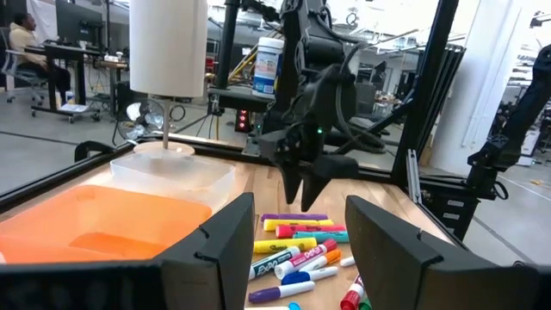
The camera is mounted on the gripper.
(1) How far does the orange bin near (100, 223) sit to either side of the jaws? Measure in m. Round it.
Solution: left: 0.26 m
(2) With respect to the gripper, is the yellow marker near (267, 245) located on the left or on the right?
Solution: left
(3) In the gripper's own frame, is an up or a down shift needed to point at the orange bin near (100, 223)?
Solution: down
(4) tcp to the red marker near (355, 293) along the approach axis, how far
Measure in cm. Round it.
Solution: 14 cm
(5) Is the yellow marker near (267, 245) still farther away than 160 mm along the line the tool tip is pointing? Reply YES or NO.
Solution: YES
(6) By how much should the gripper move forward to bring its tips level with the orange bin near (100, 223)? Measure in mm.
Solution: 231 mm
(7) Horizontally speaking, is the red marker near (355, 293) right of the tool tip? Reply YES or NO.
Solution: YES
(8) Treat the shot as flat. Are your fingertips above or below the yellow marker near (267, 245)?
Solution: above
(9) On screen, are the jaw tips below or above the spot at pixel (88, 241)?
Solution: above
